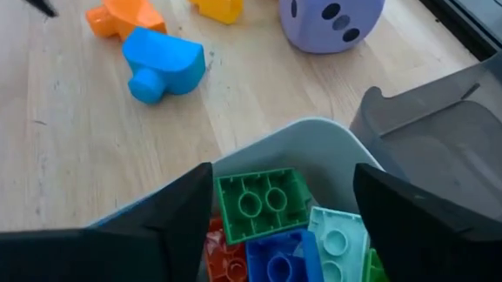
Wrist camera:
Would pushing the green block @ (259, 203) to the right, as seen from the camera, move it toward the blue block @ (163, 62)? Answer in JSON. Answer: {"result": "no"}
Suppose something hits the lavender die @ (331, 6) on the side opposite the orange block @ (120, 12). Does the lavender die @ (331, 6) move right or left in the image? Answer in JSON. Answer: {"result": "left"}
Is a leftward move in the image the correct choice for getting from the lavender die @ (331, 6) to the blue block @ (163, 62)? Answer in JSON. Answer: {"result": "yes"}
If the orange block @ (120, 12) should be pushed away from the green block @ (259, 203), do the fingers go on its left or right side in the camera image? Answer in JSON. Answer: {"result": "right"}
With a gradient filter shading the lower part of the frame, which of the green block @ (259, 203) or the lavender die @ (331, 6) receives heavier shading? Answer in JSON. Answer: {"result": "the green block"}
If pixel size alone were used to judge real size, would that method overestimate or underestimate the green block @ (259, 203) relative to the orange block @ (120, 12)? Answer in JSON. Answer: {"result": "overestimate"}
